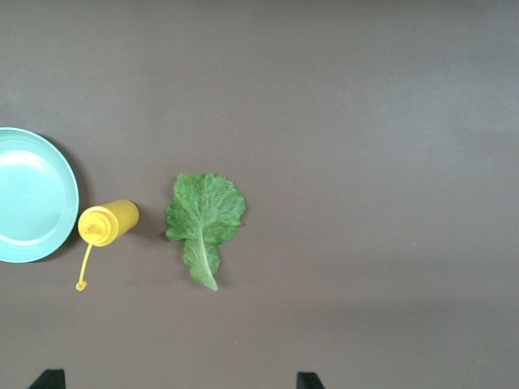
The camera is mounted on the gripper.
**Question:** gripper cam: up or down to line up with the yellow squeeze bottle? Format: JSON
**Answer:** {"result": "up"}

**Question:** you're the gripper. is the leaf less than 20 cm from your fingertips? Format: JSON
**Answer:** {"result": false}

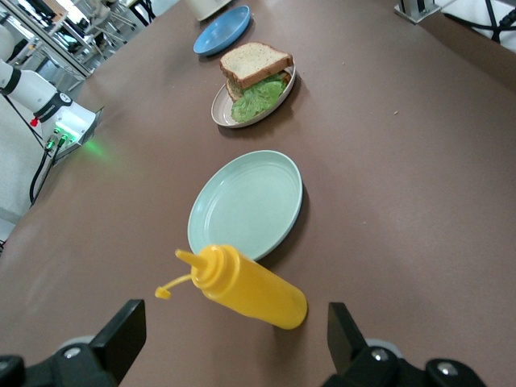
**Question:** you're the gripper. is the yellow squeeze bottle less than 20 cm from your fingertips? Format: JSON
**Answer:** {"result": true}

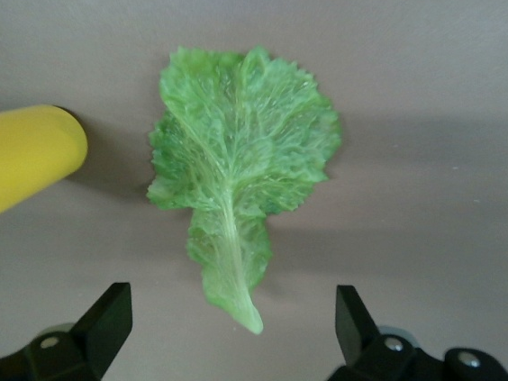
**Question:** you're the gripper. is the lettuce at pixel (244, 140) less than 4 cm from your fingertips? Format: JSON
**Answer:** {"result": false}

